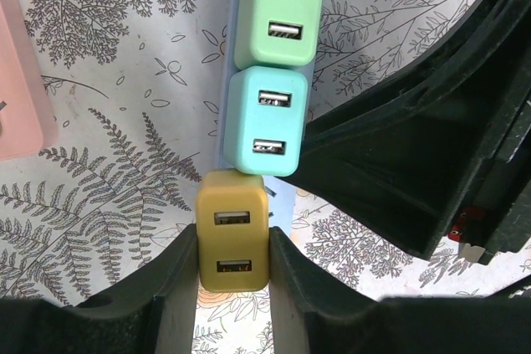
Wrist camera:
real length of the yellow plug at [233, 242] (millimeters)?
45 millimeters.

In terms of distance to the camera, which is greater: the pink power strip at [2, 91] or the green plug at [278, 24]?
The pink power strip.

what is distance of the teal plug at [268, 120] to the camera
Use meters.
0.134 meters.

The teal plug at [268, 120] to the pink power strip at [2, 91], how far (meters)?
0.121 meters.

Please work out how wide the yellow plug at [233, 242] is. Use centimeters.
2.5 centimeters.

